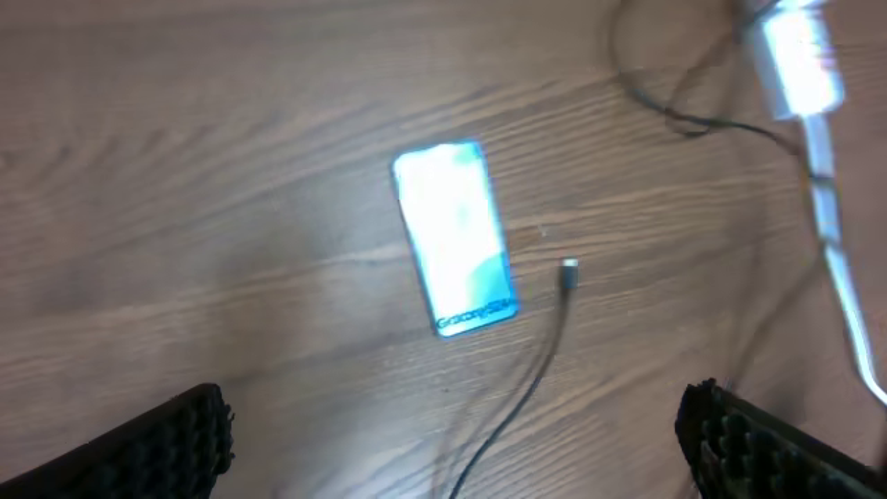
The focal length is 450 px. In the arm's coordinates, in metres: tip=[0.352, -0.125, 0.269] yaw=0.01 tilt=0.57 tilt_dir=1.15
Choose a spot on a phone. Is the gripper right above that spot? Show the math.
Phone: pixel (441, 178)
Spot straight below the gripper: (353, 311)
Error right in the picture: about 0.072 m
Error up in the picture: about 0.113 m
Picture right, in the arm's axes = (cos(yaw), sin(yaw)) = (cos(0.01), sin(0.01)) = (1.000, 0.010)
Picture up, in the arm's axes = (-sin(yaw), cos(yaw)) = (-0.010, 1.000)
Move = error right * picture right + error up * picture up = 0.072 * (1.000, 0.010) + 0.113 * (-0.010, 1.000) = (0.071, 0.114) m
New position = tip + move = (0.352, -0.125) + (0.071, 0.114) = (0.423, -0.011) m
Distance to move = sqrt(0.071^2 + 0.114^2) = 0.134 m
Lined up (within 0.02 m)? 0.134 >= 0.02, so no
